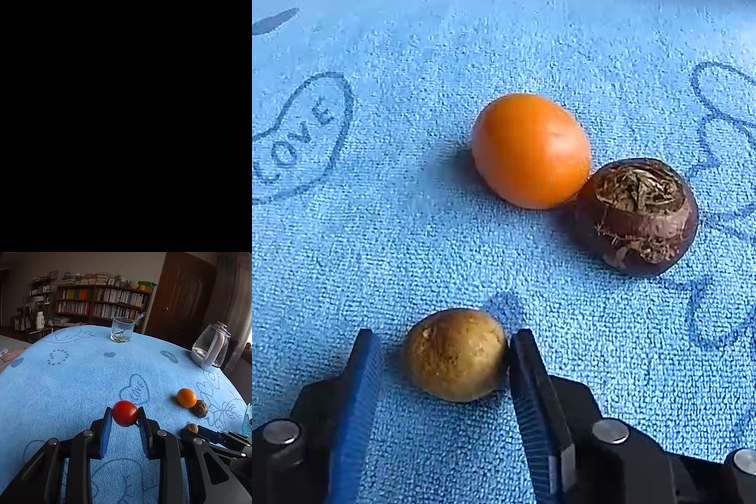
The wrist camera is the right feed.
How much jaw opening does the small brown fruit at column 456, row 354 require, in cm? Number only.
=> 2.6
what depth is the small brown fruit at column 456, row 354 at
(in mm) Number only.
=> 112
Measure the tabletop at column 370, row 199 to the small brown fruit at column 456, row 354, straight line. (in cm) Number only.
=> 7.8
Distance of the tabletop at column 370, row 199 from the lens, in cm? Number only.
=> 17.2
